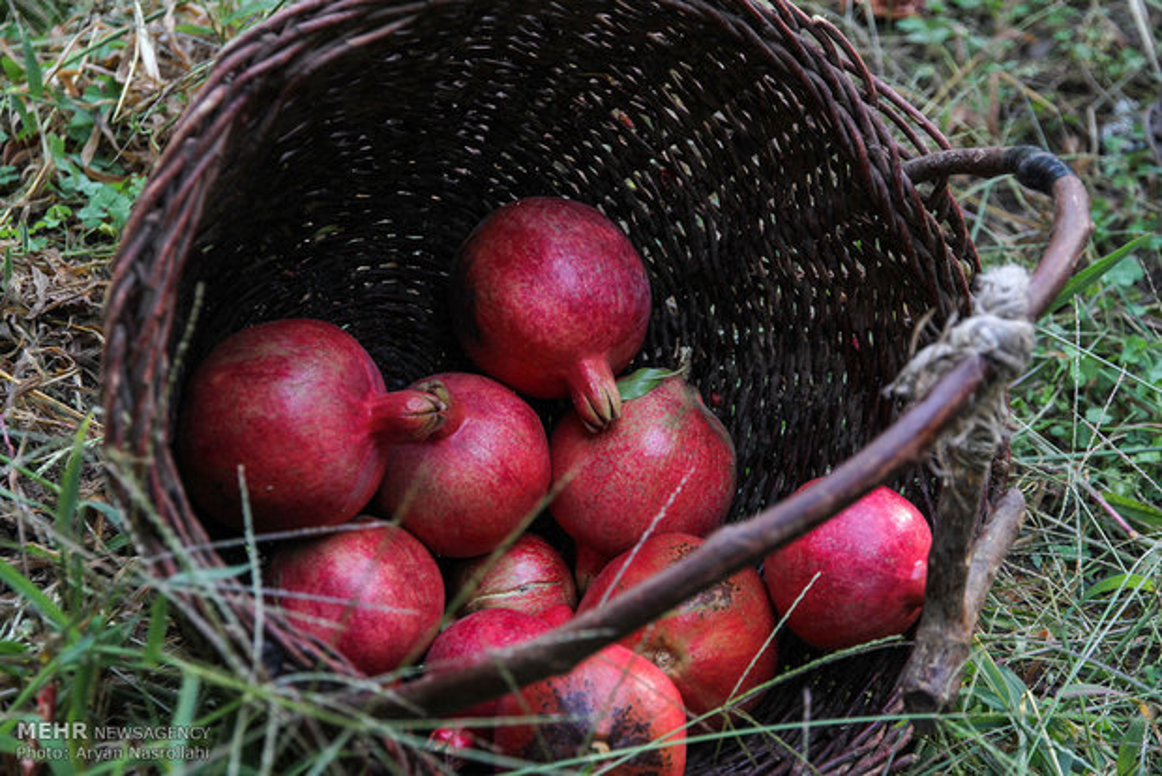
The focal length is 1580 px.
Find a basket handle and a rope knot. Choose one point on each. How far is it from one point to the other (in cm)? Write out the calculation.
Basket handle: at (799, 503), depth ≈ 57.5 cm
Rope knot: at (988, 342), depth ≈ 59.5 cm
Difference in the image plane ≈ 9.5 cm
Depth difference = 59.5 − 57.5 = 2.0 cm
Distance = √(difference in the image plane² + depth difference²) = √(9.5² + 2.0²) = 9.7 cm
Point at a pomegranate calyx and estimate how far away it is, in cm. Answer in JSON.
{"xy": [411, 413], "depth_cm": 71.8}
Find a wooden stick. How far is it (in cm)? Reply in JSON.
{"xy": [956, 606], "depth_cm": 66.6}
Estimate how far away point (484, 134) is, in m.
0.828
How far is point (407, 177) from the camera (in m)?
0.825
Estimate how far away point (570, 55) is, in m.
0.781
